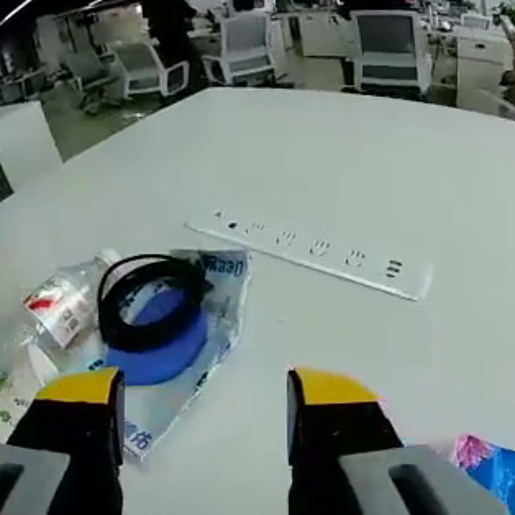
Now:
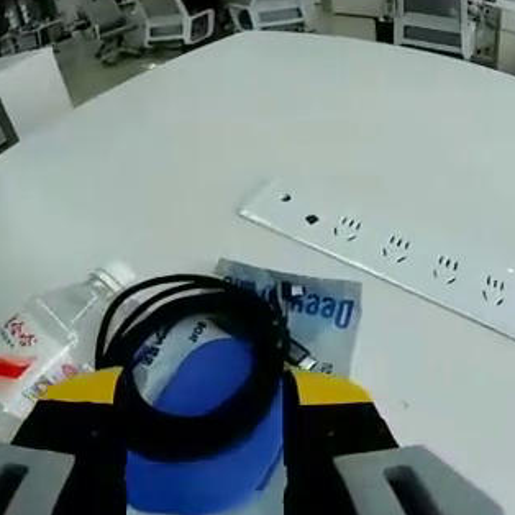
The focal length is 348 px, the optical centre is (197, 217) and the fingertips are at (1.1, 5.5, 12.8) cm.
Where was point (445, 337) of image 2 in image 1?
[314, 286]
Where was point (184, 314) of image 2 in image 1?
[149, 279]
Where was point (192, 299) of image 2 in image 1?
[152, 268]
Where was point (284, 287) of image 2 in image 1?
[205, 258]
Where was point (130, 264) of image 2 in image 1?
[116, 250]
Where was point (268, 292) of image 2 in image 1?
[195, 261]
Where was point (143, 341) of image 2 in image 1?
[124, 295]
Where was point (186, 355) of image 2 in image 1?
[149, 299]
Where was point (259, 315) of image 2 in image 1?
[192, 275]
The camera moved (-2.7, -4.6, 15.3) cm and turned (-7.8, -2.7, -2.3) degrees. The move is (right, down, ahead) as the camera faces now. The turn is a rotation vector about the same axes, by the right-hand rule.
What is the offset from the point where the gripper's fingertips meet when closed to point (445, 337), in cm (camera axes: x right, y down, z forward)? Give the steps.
In image 1: (314, 286)
Lens distortion: too large to triangulate
Depth by eye ≈ 16.3 cm
Right of the camera ≈ 15.2 cm
Down from the camera ≈ 7.3 cm
Offset = (right, down, depth) - fingertips = (15.2, 7.3, 16.3) - (1.1, 5.5, 12.8) = (14.1, 1.8, 3.5) cm
Between the fingers? no
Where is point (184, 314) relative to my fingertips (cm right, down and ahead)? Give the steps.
In image 1: (149, 279)
Lens distortion: small
With the camera's turn undone = (149, 279) rotated by (7.8, 2.7, 2.3) degrees = (165, 229)
Disparity in y = 229 - 314 = -85 px
Pixels from centre = 229 - 217 = 12 px
Depth = (focal length × move down - pixels from centre × move ahead) / disparity = (348 × (-4.6) - 12 × 15.3) / (-85) = (-1600.8 - 183.6) / (-85) = -1784.4 / (-85) = 21.0 cm
Right of the camera ≈ -0.8 cm
Down from the camera ≈ 6.0 cm
Offset = (right, down, depth) - fingertips = (-0.8, 6.0, 21.0) - (1.1, 5.5, 12.8) = (-1.9, 0.5, 8.2) cm
Between the fingers? no
